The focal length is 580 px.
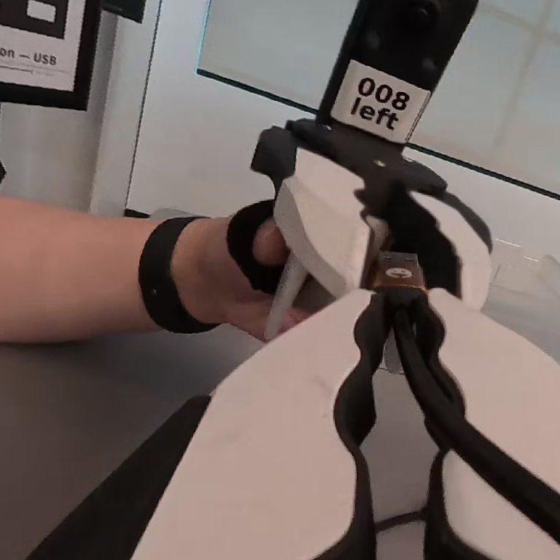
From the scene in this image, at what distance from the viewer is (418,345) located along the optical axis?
11.7 centimetres

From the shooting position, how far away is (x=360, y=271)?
0.15 m

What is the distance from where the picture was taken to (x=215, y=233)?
1.053ft

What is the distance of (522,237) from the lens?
2928mm

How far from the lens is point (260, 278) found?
276 millimetres

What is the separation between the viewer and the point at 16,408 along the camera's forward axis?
0.34 metres

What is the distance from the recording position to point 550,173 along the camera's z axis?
287.9 centimetres
